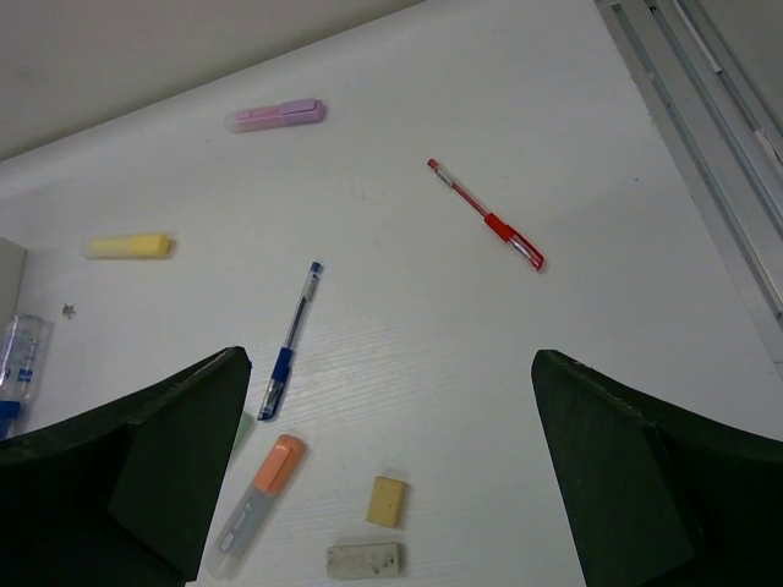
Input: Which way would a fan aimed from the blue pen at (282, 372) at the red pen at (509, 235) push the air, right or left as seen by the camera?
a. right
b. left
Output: a
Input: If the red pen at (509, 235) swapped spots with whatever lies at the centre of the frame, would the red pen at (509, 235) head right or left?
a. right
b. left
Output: b
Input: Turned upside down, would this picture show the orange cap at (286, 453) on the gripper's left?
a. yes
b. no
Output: b
